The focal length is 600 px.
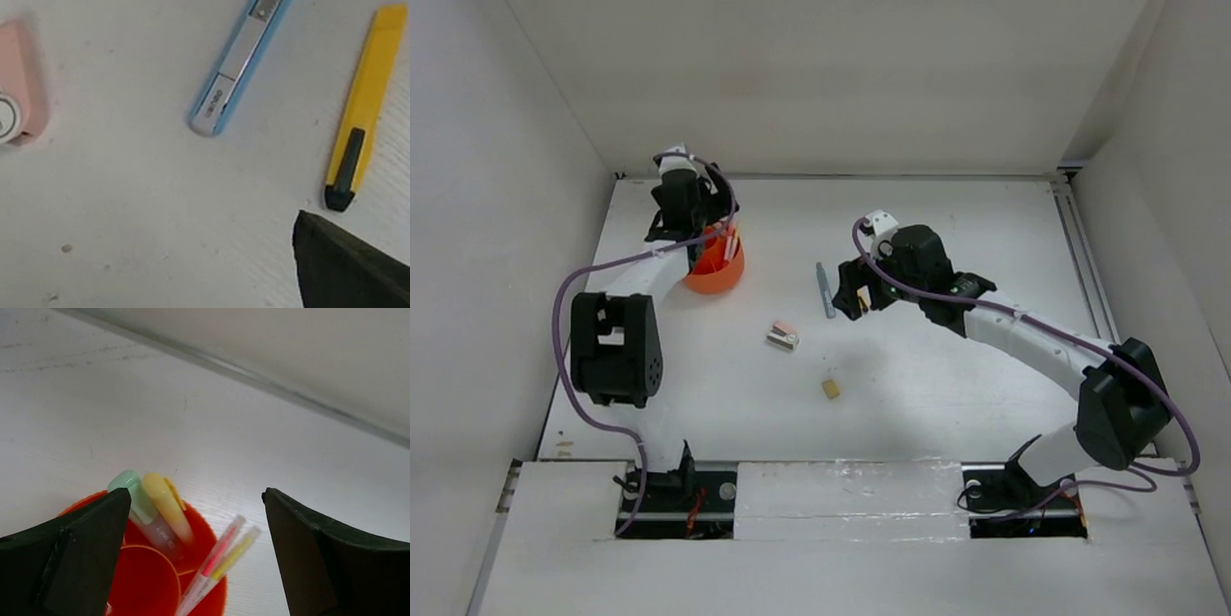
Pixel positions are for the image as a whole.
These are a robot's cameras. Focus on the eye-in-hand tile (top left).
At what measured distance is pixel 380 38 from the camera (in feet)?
0.954

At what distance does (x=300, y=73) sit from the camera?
300 mm

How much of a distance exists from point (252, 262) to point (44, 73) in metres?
0.150

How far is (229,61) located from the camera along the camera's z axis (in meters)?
0.296

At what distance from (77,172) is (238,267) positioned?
0.319 feet

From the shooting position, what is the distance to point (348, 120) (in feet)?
0.945

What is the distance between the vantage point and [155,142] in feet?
1.009

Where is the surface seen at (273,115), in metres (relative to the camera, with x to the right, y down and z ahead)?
(0.033, -0.019, 0.300)

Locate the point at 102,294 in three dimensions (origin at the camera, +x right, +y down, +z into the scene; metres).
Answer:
(-0.054, 0.073, 0.304)

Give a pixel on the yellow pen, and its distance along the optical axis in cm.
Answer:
[364,107], 28.6 cm

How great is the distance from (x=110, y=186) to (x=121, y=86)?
2.08 inches

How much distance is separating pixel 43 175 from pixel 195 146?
0.084 metres

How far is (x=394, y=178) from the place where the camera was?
11.36 inches

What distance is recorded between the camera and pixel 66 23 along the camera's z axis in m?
0.322

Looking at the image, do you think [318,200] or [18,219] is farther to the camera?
[18,219]

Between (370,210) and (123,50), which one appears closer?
(370,210)

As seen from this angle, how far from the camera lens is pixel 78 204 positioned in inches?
12.23
